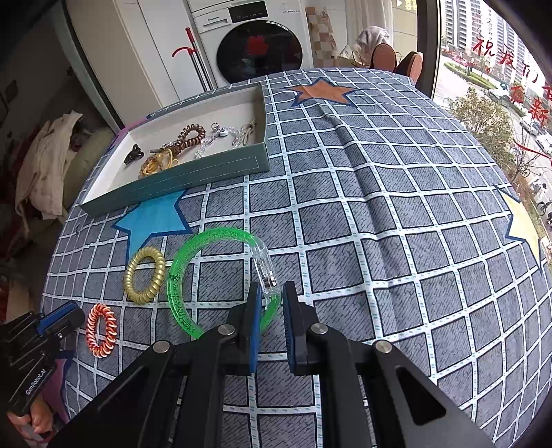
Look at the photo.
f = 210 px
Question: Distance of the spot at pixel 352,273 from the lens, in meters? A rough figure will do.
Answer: Roughly 0.14 meters from the viewpoint.

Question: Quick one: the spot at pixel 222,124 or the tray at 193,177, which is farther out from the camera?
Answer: My answer is the spot at pixel 222,124.

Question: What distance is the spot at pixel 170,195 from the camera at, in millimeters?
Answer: Roughly 225 millimeters.

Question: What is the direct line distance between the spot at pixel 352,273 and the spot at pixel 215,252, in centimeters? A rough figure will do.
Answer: It's about 11 centimeters.

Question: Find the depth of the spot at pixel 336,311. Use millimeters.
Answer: It's roughly 132 millimeters from the lens.

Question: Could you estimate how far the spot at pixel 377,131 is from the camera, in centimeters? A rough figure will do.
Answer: The camera is 22 centimeters from the spot at pixel 377,131.

